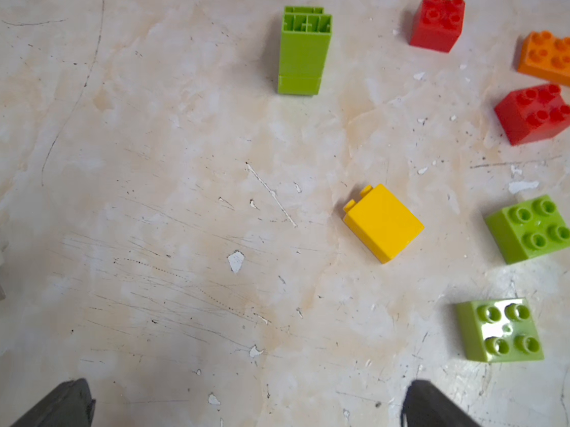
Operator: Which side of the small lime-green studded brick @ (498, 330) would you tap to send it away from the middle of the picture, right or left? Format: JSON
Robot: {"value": "left"}
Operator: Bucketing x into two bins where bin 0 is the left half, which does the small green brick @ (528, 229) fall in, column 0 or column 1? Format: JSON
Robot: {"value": "column 1"}
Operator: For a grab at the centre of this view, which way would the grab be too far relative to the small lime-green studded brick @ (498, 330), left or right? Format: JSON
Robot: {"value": "left"}
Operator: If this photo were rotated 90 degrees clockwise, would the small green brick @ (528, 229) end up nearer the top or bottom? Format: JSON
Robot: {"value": "bottom"}
